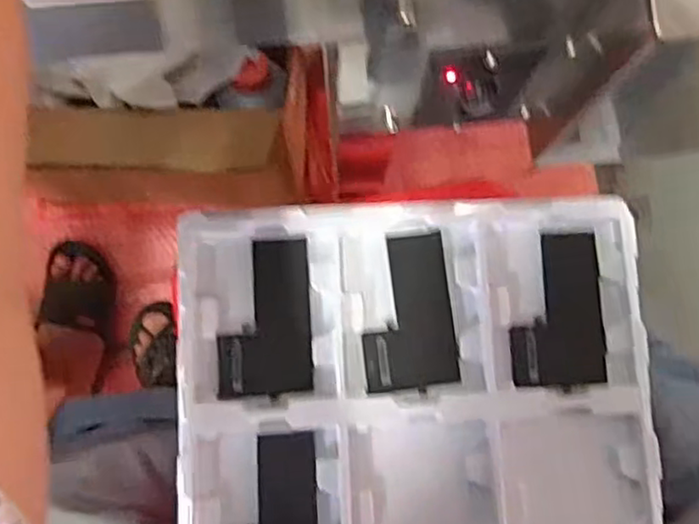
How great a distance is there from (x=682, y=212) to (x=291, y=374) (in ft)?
2.74

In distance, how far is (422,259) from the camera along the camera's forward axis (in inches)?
18.51

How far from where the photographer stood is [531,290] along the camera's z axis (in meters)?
0.47

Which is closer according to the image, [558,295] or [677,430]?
[558,295]

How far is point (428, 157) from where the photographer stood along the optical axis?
974 mm

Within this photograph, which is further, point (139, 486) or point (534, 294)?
point (139, 486)

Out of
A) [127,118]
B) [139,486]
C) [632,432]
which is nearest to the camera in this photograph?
[632,432]

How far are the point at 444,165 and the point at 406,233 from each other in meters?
0.53

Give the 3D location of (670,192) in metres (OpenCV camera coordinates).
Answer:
(0.507, -0.110, 1.049)

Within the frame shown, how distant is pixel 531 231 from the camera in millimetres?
474

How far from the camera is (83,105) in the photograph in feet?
2.32

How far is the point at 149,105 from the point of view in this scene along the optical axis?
2.321 feet

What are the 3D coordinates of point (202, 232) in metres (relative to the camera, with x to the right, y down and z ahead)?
(-0.102, -0.020, 0.461)

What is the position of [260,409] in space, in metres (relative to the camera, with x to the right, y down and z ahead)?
(-0.061, 0.101, 0.451)

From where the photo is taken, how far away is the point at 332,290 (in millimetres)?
460

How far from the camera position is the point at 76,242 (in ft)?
3.18

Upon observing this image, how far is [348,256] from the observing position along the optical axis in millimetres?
464

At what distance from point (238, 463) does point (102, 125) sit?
407mm

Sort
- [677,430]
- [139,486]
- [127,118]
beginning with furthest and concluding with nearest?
[127,118] → [677,430] → [139,486]

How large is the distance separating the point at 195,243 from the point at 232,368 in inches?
3.53

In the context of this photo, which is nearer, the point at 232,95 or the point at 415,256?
the point at 415,256

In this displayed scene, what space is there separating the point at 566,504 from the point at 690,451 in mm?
195

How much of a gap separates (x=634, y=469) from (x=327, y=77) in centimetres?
34.5
